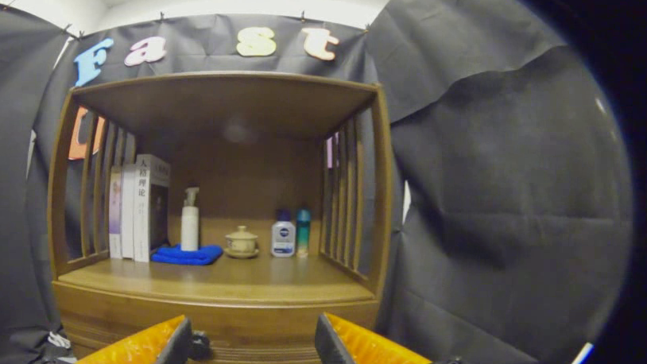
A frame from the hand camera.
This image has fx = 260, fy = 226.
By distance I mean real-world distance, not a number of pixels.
> How much is the distance from point (393, 120) to point (145, 242)?
1.053 m.
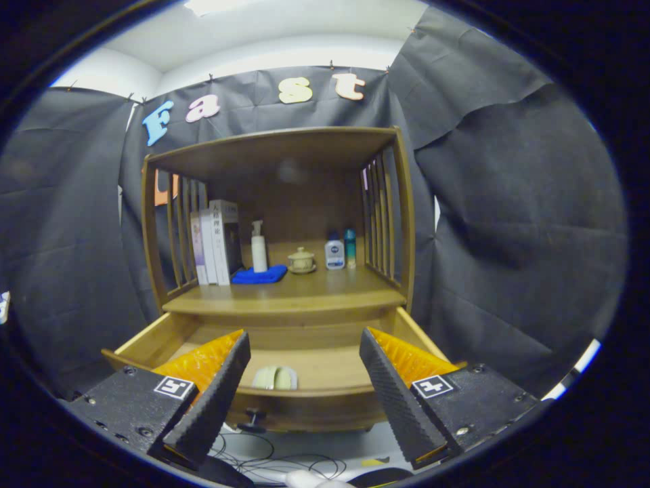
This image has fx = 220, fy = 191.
> How much is the distance from point (333, 147) to point (238, 286)?
0.473 m.
